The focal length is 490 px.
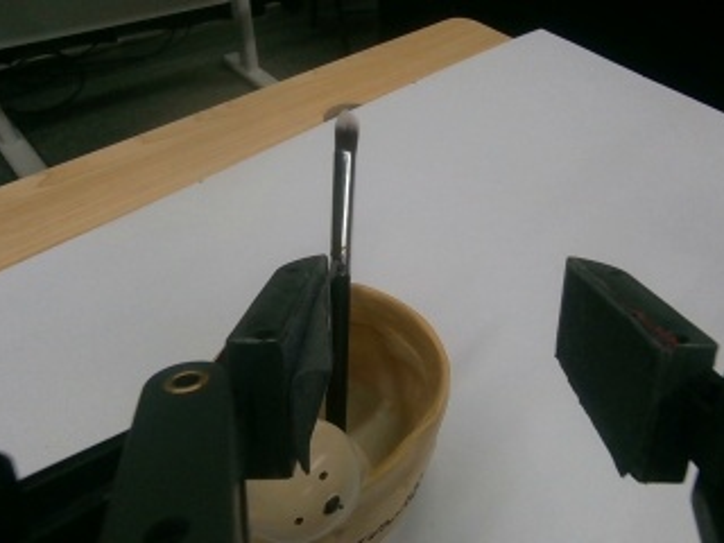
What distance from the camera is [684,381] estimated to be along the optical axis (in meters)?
0.07

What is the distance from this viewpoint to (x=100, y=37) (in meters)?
1.71

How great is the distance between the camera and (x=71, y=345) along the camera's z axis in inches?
9.51

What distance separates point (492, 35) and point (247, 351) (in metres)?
0.56

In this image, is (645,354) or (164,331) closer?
(645,354)

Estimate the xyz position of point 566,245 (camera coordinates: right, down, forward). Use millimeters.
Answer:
(128, -16, 297)

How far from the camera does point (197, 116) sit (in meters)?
0.40

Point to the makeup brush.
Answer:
(340, 243)

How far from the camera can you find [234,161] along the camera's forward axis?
0.37 metres

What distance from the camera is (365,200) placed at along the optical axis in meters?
0.32

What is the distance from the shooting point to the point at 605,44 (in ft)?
2.33

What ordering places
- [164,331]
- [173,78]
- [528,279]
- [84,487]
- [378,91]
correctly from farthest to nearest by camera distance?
[173,78], [378,91], [528,279], [164,331], [84,487]

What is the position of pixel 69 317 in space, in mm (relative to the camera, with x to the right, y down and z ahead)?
(-144, 23, 252)

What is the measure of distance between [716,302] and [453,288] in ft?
0.51

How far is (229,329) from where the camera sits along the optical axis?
249mm

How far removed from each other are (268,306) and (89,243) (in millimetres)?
246

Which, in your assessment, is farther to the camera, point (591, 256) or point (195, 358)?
point (591, 256)

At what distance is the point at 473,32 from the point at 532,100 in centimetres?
17.1
